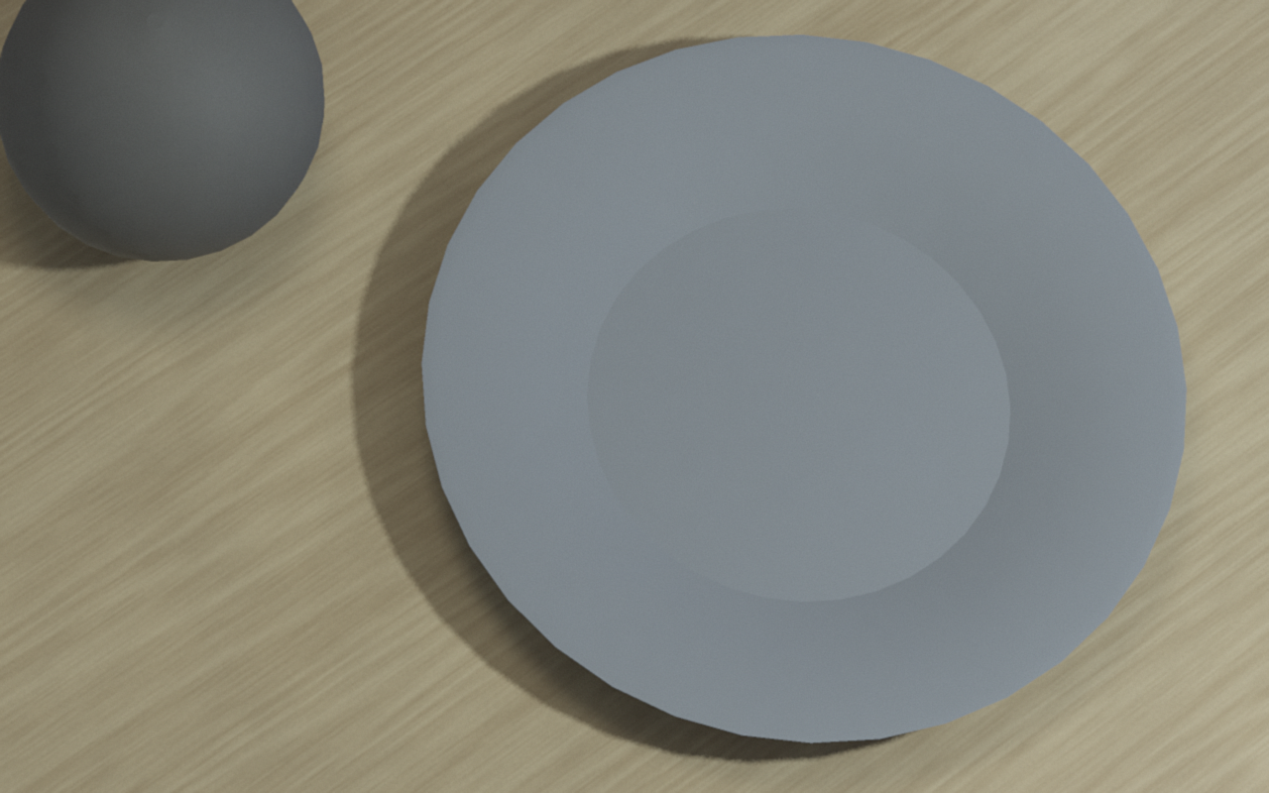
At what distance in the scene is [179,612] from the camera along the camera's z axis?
0.84 metres

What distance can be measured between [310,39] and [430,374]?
72mm

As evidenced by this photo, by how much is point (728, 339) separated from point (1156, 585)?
102 millimetres

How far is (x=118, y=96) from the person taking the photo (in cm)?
81.9

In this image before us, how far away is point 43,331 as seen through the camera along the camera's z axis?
867 millimetres

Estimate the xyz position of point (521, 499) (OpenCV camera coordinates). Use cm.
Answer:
(-2.3, 2.1, 84.6)

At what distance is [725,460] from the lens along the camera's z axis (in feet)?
2.83

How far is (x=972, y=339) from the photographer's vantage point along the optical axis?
87.7 centimetres

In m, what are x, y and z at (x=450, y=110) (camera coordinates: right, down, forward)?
(-0.039, -0.061, 0.893)

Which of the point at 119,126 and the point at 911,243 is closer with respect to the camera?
the point at 119,126

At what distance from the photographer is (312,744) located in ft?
2.74

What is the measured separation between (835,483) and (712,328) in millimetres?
42

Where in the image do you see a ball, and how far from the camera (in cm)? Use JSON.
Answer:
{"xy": [161, 118], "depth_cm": 82.0}

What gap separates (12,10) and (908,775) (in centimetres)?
25.2

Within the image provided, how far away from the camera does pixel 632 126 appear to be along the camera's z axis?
879 millimetres

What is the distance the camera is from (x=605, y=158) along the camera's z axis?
87.7 cm
